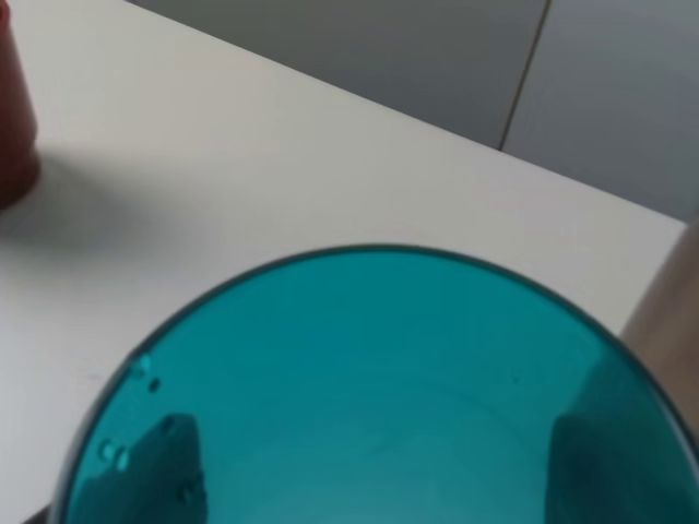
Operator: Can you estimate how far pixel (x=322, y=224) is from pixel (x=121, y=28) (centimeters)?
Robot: 21.1
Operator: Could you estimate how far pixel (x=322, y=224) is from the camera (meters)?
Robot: 0.340
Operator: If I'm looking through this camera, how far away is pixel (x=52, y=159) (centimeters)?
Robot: 35.4
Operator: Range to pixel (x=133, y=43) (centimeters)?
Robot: 42.7
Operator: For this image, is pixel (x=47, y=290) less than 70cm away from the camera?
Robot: Yes
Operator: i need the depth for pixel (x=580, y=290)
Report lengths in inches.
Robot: 12.8
